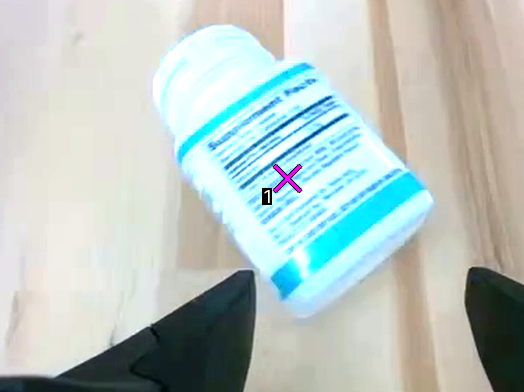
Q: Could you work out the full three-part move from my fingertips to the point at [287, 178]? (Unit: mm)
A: 18 millimetres left; 25 millimetres up; 12 millimetres forward
